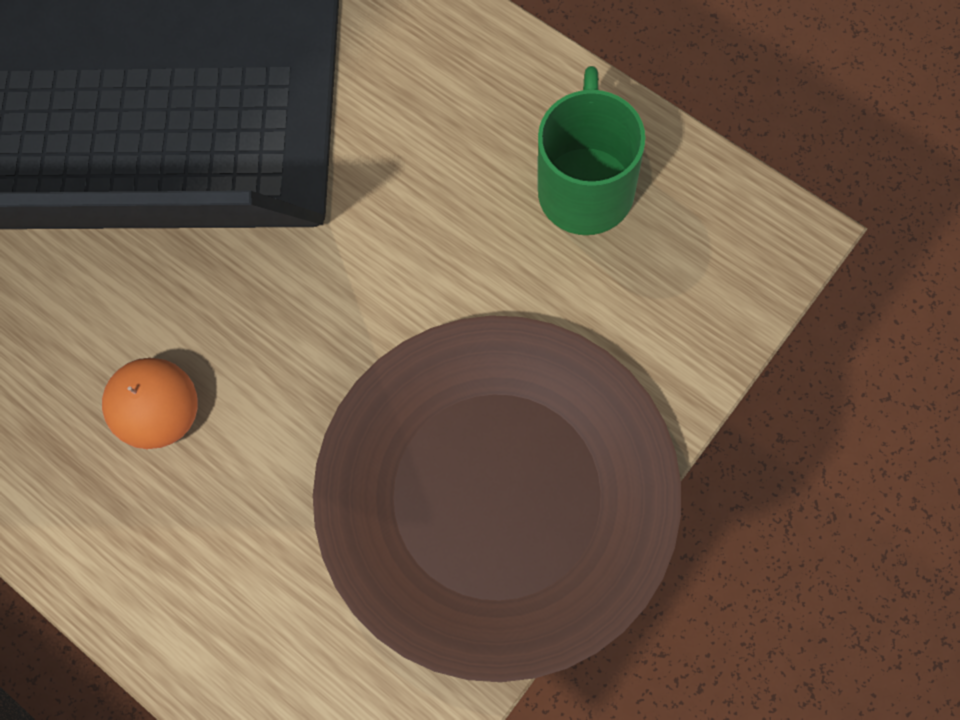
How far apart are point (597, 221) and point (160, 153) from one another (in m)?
0.34

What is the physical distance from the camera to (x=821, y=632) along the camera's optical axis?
1.36m

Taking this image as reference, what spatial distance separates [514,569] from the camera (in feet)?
2.36

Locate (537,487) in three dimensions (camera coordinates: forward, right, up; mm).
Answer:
(735, 40, -89)

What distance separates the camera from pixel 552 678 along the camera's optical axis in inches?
53.71

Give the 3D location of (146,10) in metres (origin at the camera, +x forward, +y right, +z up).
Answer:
(0.857, -0.270, 0.283)

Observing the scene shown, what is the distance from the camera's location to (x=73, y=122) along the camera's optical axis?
0.83 meters

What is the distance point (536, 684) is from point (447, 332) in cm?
75.7

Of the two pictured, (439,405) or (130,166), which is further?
(130,166)

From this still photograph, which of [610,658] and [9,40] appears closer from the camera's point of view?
[9,40]

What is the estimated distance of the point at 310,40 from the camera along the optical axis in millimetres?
841

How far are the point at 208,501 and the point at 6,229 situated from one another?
0.903 feet

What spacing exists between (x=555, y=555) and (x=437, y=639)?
0.10 metres

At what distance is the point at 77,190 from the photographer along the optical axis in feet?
2.66

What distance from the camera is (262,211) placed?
0.65 metres

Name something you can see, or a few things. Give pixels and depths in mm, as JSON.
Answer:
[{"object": "laptop", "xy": [165, 113], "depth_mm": 827}, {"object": "mug", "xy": [589, 152], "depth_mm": 808}]

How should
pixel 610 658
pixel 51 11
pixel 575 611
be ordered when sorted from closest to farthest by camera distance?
pixel 575 611 → pixel 51 11 → pixel 610 658

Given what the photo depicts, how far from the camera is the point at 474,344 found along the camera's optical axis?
0.75m
